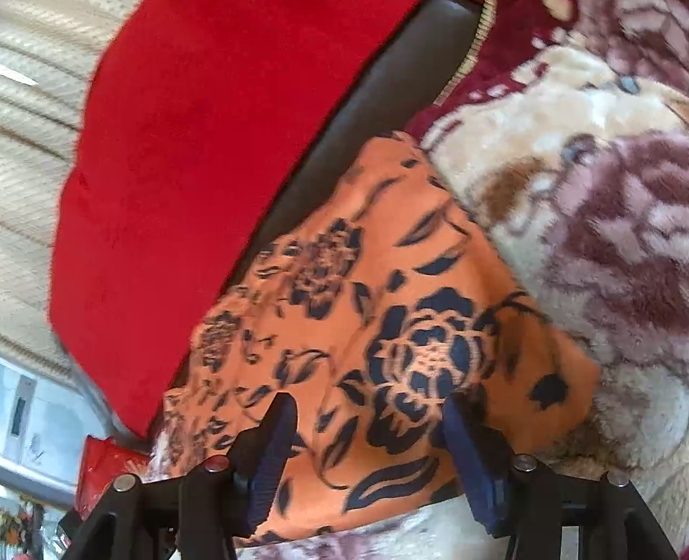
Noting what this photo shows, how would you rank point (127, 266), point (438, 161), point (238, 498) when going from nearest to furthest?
point (238, 498), point (438, 161), point (127, 266)

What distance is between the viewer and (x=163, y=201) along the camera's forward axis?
0.47 m

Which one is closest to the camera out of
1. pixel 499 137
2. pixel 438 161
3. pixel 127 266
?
pixel 499 137

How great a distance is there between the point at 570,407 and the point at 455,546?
0.08 metres

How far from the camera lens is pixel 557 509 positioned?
4.8cm

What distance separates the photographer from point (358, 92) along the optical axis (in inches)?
12.97

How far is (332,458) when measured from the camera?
0.14m

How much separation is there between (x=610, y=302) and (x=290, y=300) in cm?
20.5

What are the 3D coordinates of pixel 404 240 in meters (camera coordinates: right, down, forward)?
(0.030, -0.020, 0.162)

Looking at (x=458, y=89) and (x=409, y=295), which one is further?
(x=458, y=89)

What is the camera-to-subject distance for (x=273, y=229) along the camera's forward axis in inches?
16.24

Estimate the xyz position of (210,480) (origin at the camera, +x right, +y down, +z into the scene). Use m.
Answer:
(-0.035, 0.049, 0.067)

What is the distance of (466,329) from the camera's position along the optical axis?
0.11 metres

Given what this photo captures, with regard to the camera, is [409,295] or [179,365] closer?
[409,295]

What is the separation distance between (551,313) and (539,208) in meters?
0.06

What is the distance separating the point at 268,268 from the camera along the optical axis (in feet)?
1.04

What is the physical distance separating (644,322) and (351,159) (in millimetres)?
327

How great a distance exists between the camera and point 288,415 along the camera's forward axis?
0.357 feet

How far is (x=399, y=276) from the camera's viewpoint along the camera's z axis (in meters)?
0.15

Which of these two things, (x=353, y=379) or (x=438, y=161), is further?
(x=438, y=161)

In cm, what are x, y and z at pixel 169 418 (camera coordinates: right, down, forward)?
(-26.3, 19.7, 41.0)

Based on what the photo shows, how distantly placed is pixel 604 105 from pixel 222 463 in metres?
0.26

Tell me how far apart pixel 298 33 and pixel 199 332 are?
38.0cm
